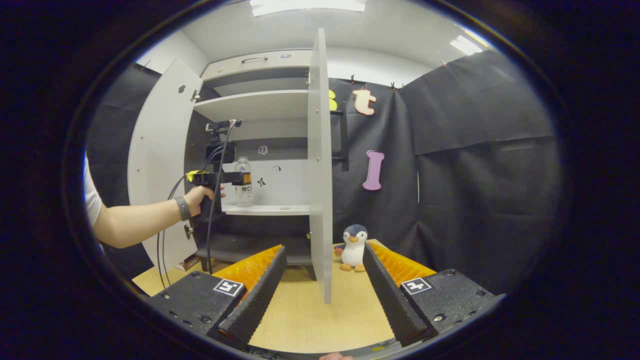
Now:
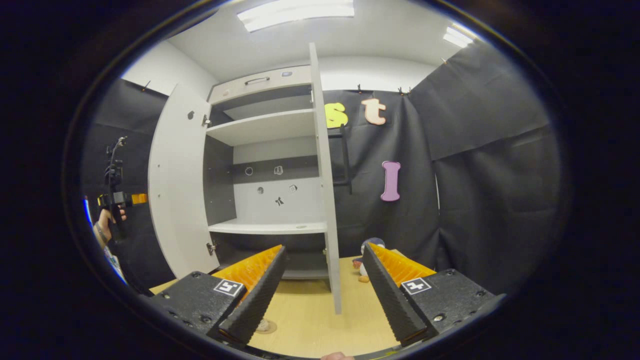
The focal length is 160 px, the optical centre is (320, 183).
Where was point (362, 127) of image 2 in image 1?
[350, 116]
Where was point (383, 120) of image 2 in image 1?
[372, 111]
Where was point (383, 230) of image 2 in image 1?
[363, 219]
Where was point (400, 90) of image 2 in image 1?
[392, 85]
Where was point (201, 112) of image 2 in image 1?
[192, 87]
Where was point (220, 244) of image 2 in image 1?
[198, 226]
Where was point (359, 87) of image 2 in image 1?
[352, 77]
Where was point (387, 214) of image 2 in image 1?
[368, 203]
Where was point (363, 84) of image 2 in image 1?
[357, 75]
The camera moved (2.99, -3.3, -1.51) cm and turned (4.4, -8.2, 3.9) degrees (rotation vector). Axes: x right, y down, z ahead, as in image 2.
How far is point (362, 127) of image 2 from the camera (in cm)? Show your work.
In image 1: (350, 116)
Lens distortion: too large to triangulate
Estimated depth ≈ 107.4 cm
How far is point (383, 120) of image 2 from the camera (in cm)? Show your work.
In image 1: (372, 111)
Lens distortion: too large to triangulate
Estimated depth ≈ 106.4 cm
